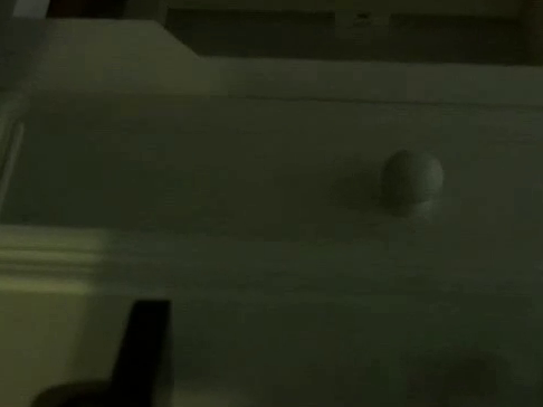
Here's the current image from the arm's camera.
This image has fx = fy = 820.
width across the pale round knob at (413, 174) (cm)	1.9
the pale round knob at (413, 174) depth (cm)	25.7
